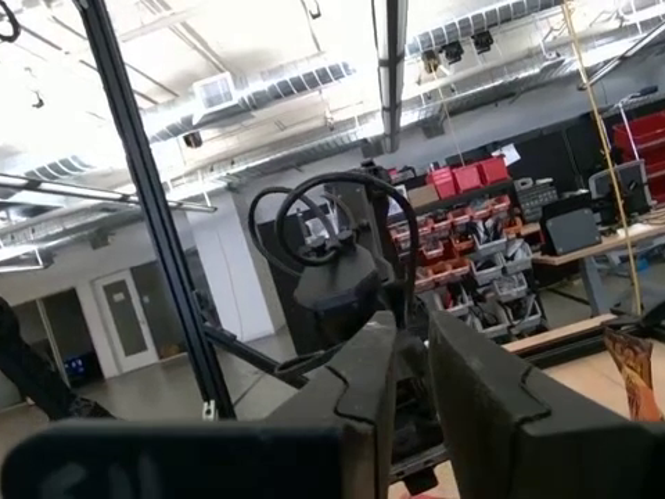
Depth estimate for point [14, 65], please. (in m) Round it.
2.9 meters
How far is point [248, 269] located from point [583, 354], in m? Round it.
4.4 meters
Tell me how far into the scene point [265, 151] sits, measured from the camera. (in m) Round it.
4.7 meters
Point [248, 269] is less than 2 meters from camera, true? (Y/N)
N
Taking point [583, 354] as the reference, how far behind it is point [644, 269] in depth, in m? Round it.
3.0 meters
